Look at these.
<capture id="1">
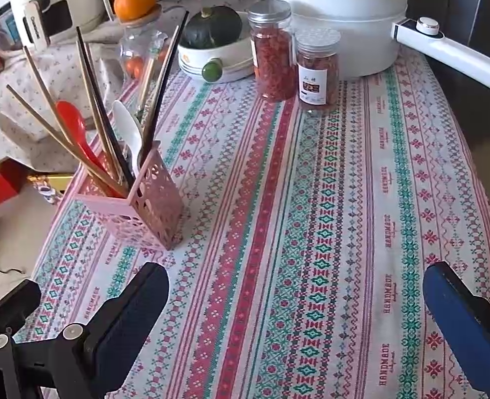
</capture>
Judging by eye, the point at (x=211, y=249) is 13.0 in from the camera.
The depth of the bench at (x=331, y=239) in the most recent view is 12.2 in.
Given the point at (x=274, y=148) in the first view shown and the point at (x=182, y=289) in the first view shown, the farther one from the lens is the point at (x=274, y=148) in the first view shown.
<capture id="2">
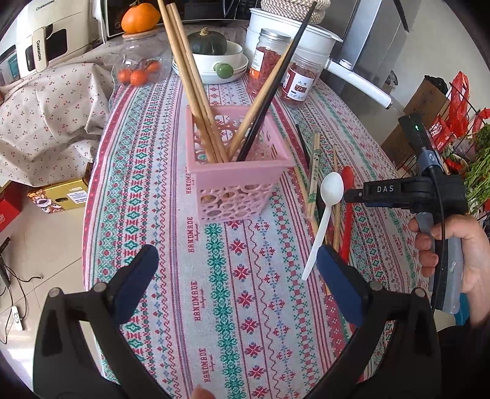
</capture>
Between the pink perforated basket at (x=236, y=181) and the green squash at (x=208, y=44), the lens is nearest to the pink perforated basket.
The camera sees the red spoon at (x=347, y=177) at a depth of 10.5 in.
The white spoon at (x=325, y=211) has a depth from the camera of 8.6 in.
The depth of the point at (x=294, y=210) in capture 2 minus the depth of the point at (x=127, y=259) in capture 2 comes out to 2.5 in.
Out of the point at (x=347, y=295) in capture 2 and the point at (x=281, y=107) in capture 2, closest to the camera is the point at (x=347, y=295) in capture 2.
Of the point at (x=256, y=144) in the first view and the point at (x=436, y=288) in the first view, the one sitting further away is the point at (x=256, y=144) in the first view.
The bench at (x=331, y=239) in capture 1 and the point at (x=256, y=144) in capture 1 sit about 6.7 in from each other.
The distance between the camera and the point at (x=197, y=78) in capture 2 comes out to 5.4 in.
